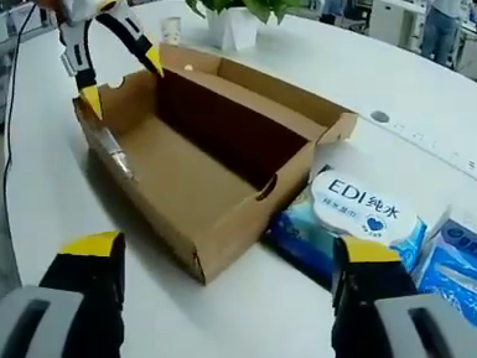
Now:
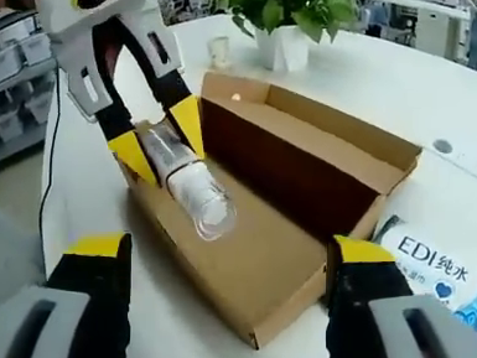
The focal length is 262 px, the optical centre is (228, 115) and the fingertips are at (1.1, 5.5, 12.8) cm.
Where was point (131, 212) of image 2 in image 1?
[90, 161]
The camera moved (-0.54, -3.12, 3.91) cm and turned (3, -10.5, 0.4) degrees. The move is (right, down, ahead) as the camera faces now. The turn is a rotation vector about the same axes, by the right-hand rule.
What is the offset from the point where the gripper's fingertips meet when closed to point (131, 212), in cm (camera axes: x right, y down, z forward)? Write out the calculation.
Same point in image 1: (90, 161)
Lens distortion: too large to triangulate
Depth ≈ 31.7 cm
Right of the camera ≈ -12.9 cm
Down from the camera ≈ 13.0 cm
Offset = (right, down, depth) - fingertips = (-12.9, 13.0, 31.7) - (1.1, 5.5, 12.8) = (-14.0, 7.5, 18.9) cm
Between the fingers? no
